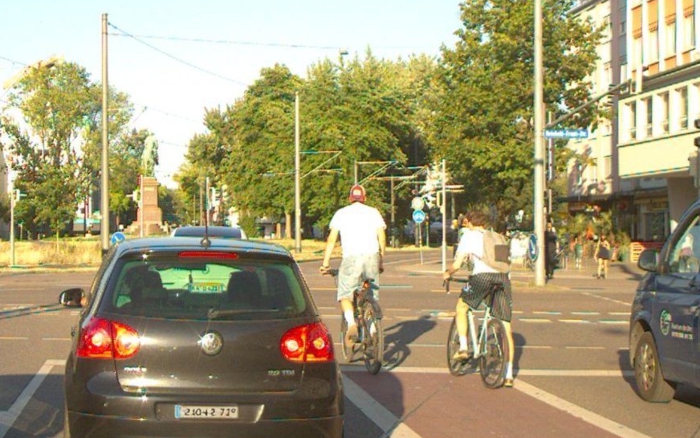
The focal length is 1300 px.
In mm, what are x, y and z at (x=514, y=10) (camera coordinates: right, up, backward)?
(7660, 9339, -62310)

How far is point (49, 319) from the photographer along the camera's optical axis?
20214mm

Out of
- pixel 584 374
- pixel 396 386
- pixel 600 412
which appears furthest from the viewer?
pixel 584 374

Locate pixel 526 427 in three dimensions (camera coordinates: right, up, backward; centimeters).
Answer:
(139, -158, -1058)

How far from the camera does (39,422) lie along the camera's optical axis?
1008 centimetres

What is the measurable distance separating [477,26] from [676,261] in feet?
204

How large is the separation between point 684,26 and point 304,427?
5337 cm

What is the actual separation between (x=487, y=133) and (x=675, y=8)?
10888 mm

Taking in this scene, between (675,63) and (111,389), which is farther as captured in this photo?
(675,63)

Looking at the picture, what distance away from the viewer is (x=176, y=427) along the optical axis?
24.0 feet

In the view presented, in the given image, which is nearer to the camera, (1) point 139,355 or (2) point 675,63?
(1) point 139,355

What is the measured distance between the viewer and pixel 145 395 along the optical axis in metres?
7.19

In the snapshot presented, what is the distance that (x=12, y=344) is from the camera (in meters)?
16.1

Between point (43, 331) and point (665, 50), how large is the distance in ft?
153

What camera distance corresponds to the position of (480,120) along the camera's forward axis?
61809 mm

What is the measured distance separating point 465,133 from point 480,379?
51.2 m

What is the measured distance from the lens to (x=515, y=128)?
61984mm

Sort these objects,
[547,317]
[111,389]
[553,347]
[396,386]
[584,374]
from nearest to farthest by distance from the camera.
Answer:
[111,389]
[396,386]
[584,374]
[553,347]
[547,317]

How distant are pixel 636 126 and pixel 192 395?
5697cm

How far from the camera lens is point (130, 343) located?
7592 millimetres

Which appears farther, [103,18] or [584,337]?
[103,18]

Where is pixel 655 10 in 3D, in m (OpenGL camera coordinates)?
(13.78, 9.06, -60.97)

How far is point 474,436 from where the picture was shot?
10.1m
